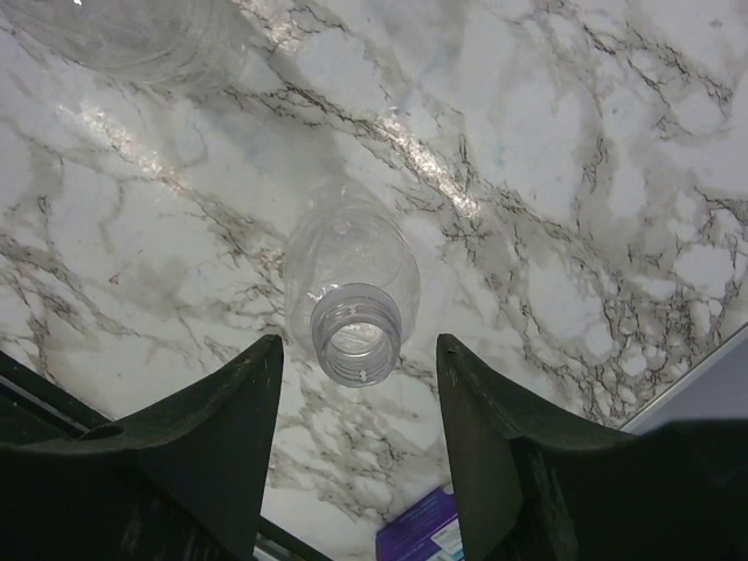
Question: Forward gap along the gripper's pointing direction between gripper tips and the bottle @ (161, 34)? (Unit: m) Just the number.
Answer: 0.09

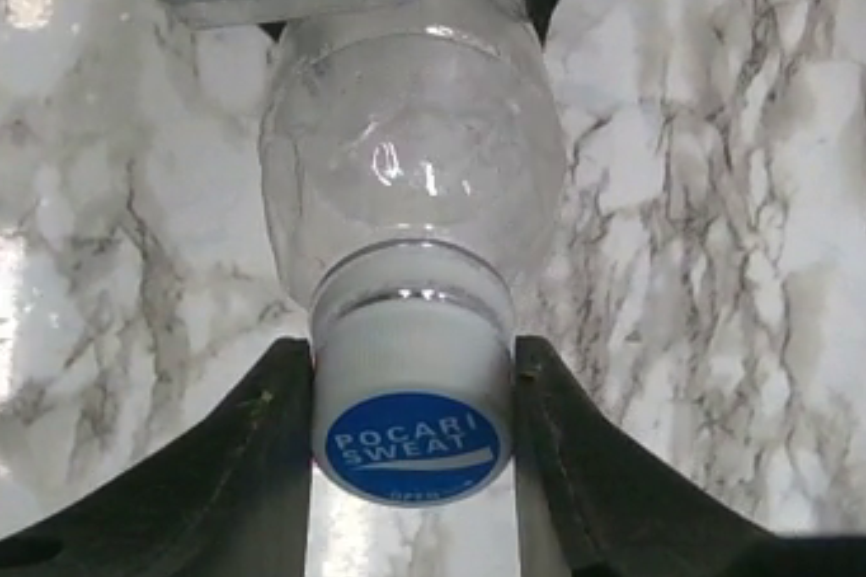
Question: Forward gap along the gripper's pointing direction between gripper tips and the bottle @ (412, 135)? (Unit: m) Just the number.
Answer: 0.04

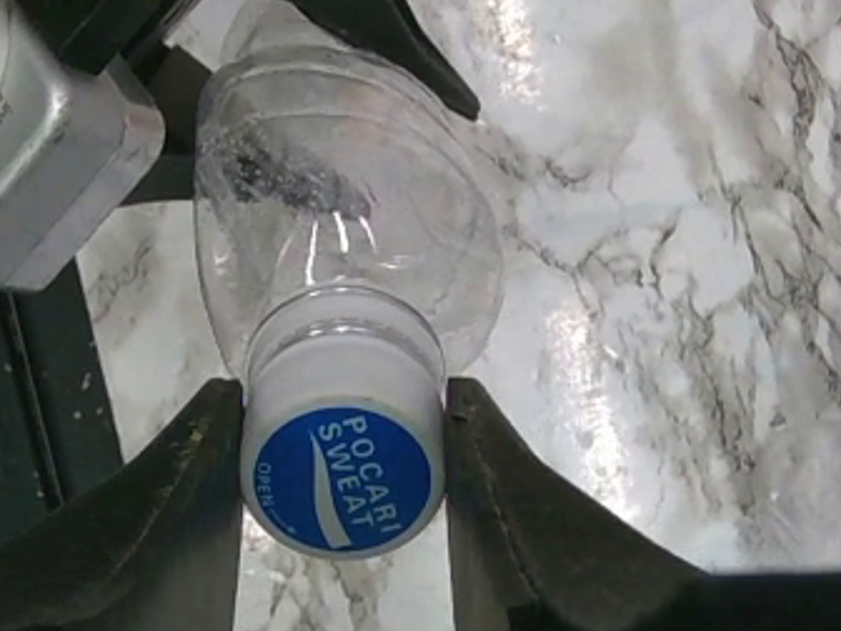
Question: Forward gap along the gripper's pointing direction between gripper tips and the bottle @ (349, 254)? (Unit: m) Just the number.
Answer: 0.03

